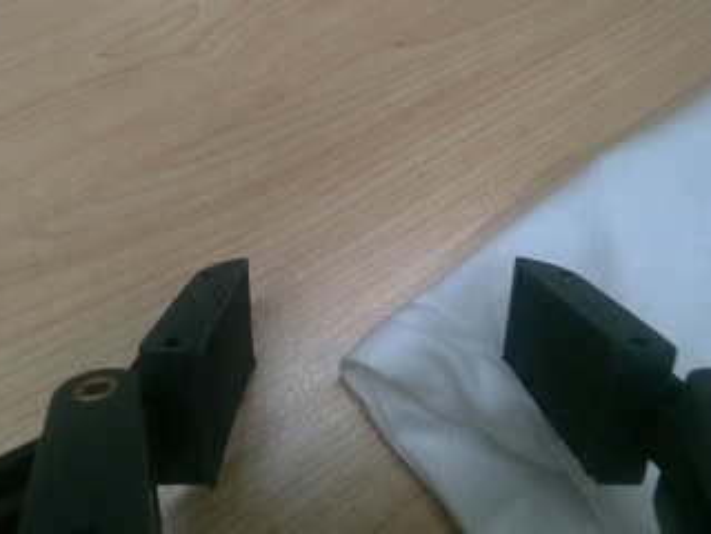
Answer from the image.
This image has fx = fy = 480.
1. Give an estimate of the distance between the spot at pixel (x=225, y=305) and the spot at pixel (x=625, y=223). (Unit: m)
0.102 metres
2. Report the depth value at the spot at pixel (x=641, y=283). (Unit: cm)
11.9 centimetres
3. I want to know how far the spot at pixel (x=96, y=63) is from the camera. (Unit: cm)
14.1 centimetres
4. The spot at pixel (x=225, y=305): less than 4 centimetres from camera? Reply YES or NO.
NO
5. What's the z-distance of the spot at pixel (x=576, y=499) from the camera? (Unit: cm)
9.7 centimetres
